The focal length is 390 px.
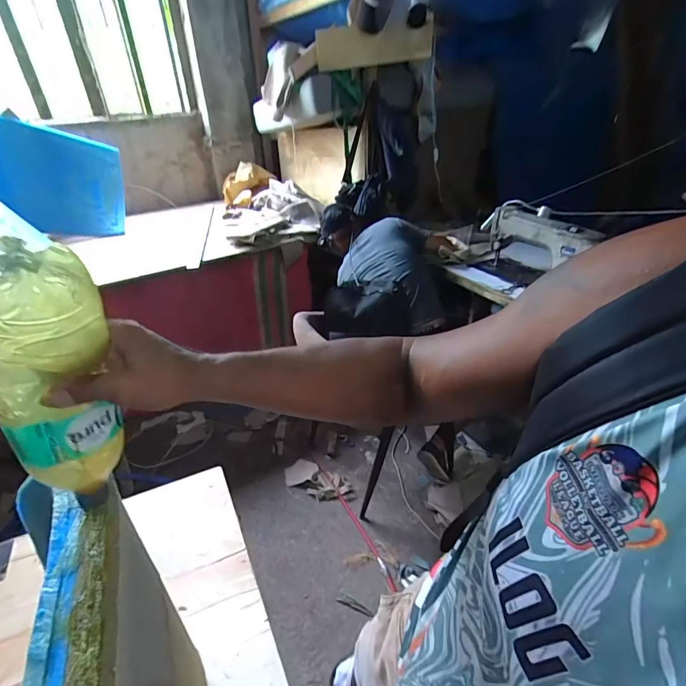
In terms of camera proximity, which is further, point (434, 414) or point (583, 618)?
point (434, 414)

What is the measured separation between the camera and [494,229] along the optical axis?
5.183 feet

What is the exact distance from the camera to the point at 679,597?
0.16 m

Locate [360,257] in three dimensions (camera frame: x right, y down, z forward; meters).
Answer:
(0.068, -0.359, 1.723)

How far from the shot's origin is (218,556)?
34.17 inches

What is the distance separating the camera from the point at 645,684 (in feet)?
0.55

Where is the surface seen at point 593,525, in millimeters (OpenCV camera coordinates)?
(125, 92, 193)

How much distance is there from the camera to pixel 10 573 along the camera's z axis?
0.83 meters

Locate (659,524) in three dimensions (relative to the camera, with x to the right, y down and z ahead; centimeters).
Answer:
(13.8, 8.1, 17.1)

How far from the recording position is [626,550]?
0.588 ft

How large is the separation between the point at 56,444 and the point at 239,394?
0.16 metres

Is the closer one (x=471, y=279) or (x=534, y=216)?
(x=534, y=216)

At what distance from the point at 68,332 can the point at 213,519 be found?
866 mm

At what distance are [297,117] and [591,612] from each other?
239.3 cm

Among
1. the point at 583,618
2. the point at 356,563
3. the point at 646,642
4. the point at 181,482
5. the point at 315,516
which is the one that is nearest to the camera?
the point at 646,642

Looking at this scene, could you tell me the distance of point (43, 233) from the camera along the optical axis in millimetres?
2071

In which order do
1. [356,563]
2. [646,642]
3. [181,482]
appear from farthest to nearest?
[356,563] > [181,482] > [646,642]

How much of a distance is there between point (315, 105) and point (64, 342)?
210.4 cm

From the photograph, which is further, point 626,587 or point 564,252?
point 564,252

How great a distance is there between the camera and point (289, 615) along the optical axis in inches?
48.92

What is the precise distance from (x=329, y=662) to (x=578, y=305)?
1.34 metres

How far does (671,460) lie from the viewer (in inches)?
6.79

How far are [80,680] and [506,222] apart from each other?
1.64m
